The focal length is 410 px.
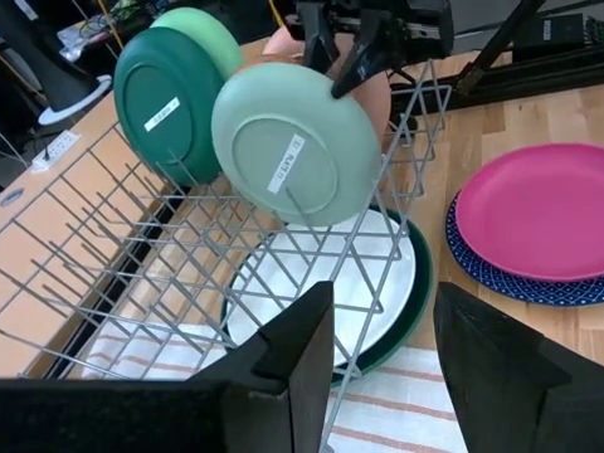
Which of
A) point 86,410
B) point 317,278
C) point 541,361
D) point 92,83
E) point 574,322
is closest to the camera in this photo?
point 86,410

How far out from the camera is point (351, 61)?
1.152 ft

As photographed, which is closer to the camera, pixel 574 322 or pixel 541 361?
pixel 541 361

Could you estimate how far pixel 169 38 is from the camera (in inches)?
23.55

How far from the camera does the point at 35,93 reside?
4.08m

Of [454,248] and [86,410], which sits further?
[454,248]

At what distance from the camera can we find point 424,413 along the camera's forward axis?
13.69 inches

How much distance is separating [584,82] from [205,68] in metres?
0.54

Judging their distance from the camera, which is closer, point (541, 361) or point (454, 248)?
point (541, 361)

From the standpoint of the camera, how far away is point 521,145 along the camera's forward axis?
1.723ft

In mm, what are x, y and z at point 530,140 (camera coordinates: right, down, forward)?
(308, -117, 526)

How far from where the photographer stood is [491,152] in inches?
21.24

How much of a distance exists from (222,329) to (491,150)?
0.42m

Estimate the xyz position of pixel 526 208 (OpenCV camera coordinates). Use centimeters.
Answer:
(25.1, -2.0, 43.6)

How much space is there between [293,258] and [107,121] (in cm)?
105.1

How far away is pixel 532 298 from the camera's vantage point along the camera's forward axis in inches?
14.00

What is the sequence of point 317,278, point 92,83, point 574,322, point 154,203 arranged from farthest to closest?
1. point 92,83
2. point 154,203
3. point 317,278
4. point 574,322

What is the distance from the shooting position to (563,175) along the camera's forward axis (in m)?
0.44

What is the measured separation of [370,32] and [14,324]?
2.361 feet

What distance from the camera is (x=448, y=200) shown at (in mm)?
511

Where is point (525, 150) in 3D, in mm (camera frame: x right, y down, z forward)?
(267, -91, 466)

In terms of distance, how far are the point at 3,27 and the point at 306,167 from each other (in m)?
2.12

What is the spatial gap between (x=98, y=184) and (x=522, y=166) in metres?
0.90
